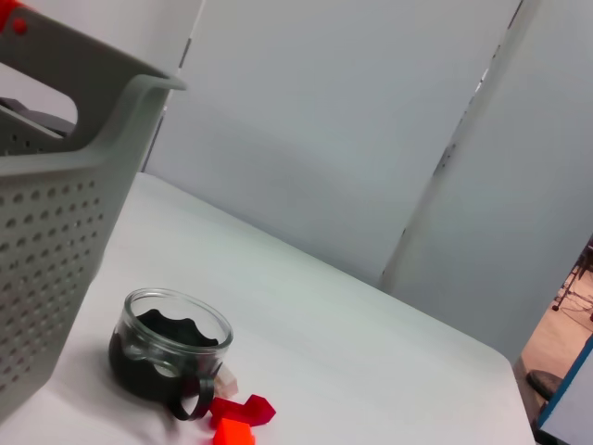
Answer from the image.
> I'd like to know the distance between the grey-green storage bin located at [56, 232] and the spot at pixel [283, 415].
Measured point to point, the grey-green storage bin located at [56, 232] and the spot at pixel [283, 415] are 0.233m apart.
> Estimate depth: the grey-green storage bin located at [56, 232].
From where the picture was taken, the grey-green storage bin located at [56, 232] is about 0.248m away.
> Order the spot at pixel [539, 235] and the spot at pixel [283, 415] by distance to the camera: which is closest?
In this photo, of the spot at pixel [539, 235] and the spot at pixel [283, 415], the one closer to the camera is the spot at pixel [283, 415].
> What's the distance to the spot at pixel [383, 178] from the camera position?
Measured from the camera, the spot at pixel [383, 178] is 0.811m away.
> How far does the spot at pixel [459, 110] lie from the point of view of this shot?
The estimated depth of the spot at pixel [459, 110] from the camera is 0.774m.
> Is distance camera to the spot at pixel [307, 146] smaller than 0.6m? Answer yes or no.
No
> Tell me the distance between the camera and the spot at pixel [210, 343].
The z-distance from the camera to the spot at pixel [210, 343] is 0.394m.
